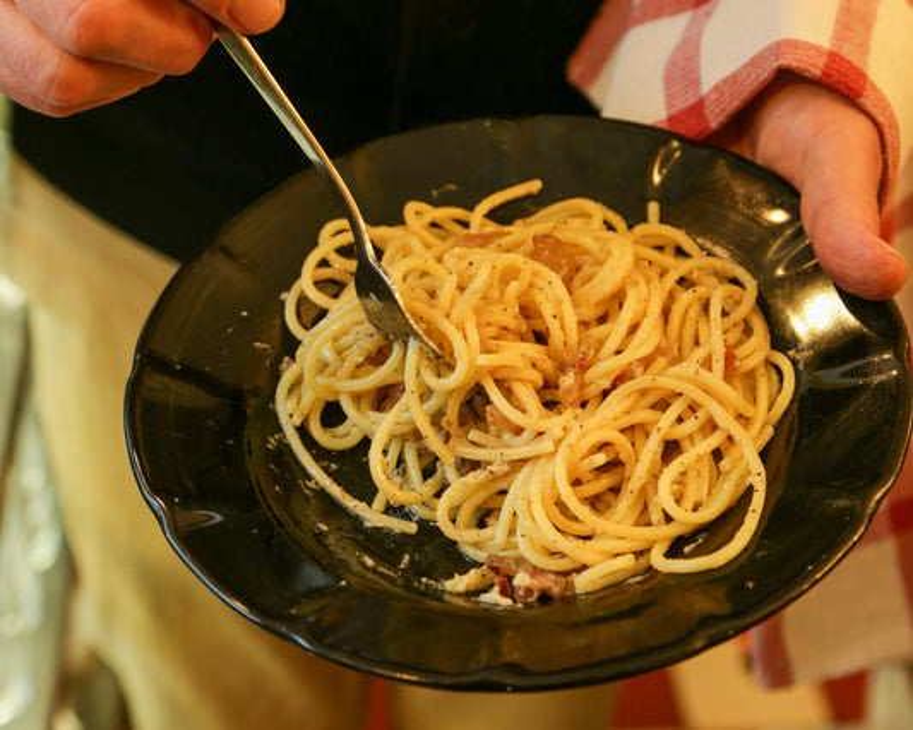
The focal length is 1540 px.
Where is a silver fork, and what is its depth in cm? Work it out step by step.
Position in the image: (369, 264)
Edge pixels: (225, 28), (434, 353)
Span in the image = sqrt((434 - 225)^2 + (353 - 28)^2) = 386 px
Actual span: about 11.9 cm
Distance from the camera = focal length * actual span / span in the image = 1540 * 11.9 / 386 = 47.5 cm
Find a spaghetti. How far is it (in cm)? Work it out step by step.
Position in the image: (543, 391)
Edge pixels: (302, 345), (769, 432)
Span in the image = sqrt((769 - 302)^2 + (432 - 345)^2) = 475 px
Actual span: about 14.7 cm
Distance from the camera = focal length * actual span / span in the image = 1540 * 14.7 / 475 = 47.7 cm
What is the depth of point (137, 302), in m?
0.620
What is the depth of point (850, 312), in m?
0.455
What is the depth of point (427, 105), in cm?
58.4
